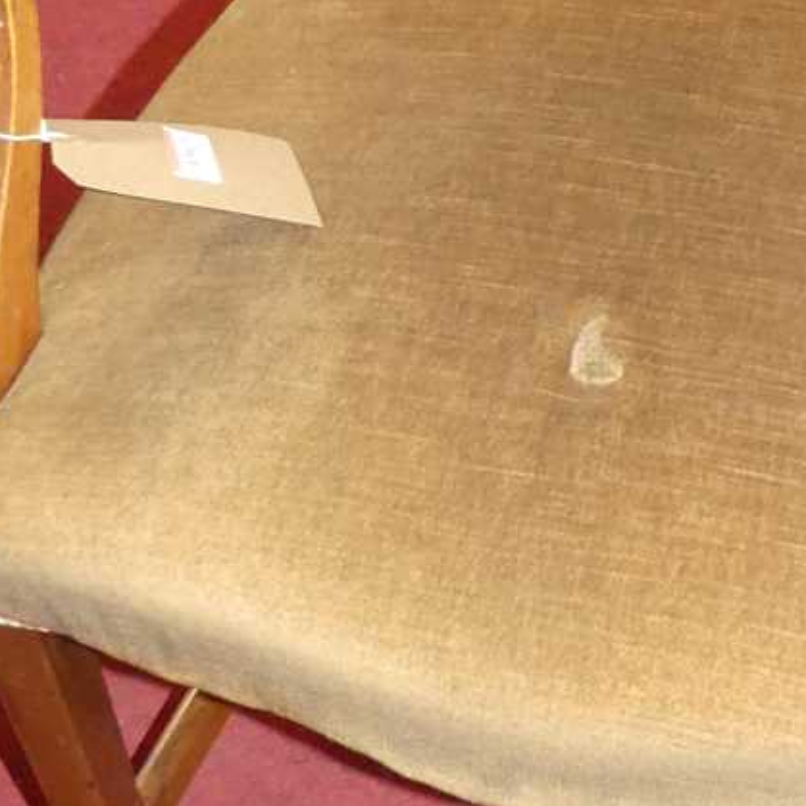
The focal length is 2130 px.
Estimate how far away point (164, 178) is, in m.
0.923
